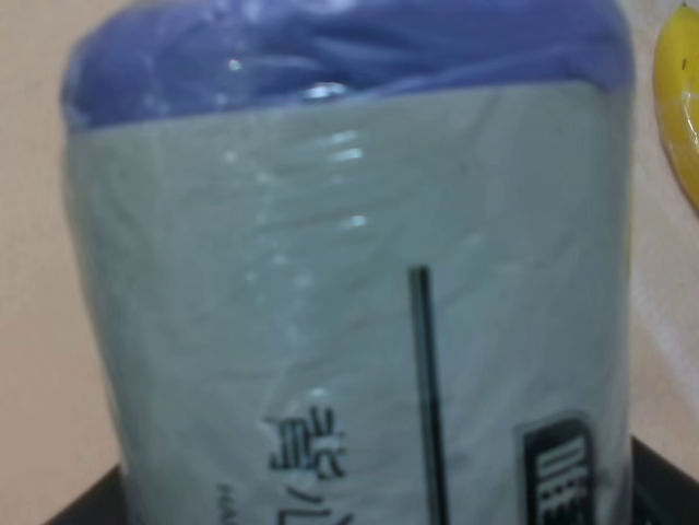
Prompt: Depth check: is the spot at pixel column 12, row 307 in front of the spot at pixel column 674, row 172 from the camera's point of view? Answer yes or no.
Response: Yes

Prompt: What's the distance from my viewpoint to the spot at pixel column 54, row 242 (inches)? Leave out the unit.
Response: 14.6

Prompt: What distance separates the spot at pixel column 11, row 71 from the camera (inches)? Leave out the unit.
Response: 16.0

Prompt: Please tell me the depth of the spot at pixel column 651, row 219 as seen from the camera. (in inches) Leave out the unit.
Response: 15.7

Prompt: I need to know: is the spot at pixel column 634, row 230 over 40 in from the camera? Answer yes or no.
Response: No

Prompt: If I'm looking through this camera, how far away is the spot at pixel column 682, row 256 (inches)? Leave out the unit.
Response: 15.4

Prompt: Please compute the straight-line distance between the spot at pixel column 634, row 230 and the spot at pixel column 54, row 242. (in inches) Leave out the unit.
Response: 13.1

